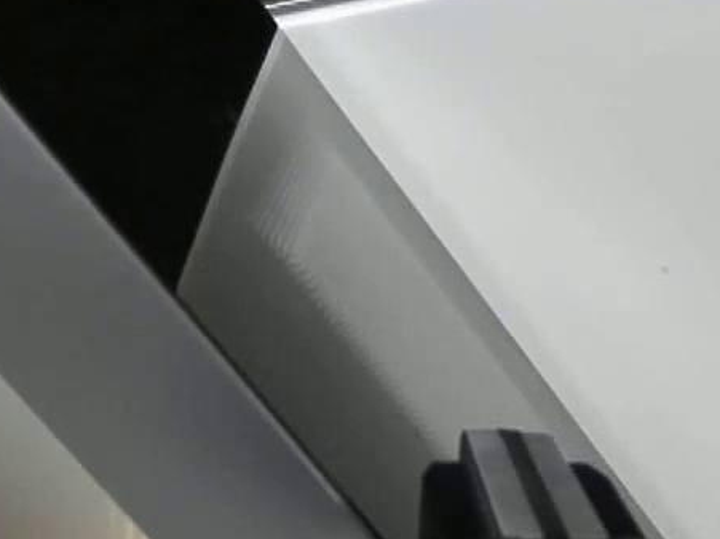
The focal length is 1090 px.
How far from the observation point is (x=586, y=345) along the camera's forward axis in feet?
1.34

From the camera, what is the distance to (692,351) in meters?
0.41

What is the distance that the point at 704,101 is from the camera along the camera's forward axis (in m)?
0.38

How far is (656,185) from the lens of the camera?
0.39m

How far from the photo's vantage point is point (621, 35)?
379 millimetres

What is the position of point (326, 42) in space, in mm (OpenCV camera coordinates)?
(-12, -77, 383)

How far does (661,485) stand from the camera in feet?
1.39

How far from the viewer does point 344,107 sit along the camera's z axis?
38.8cm

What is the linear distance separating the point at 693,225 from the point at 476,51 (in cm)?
9.8

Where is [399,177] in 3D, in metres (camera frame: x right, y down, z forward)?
(0.014, -0.032, 0.394)

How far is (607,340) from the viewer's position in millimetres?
408

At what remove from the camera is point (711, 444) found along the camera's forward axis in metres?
0.42

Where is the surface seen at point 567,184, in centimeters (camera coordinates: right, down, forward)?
(7.2, -2.9, 39.3)
